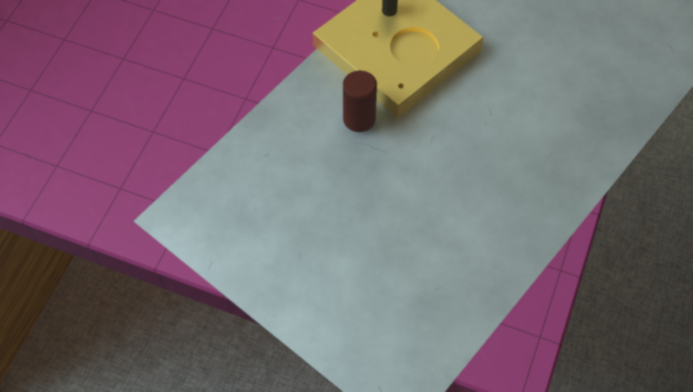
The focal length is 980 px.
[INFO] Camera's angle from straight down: 29°
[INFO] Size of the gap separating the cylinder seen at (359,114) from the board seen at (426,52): 0.9 cm
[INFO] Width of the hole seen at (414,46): 3.6 cm
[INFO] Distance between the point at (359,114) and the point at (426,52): 8.2 cm
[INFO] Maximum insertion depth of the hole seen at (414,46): 0.5 cm
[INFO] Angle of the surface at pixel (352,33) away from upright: 90°
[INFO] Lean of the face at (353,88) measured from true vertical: 89°
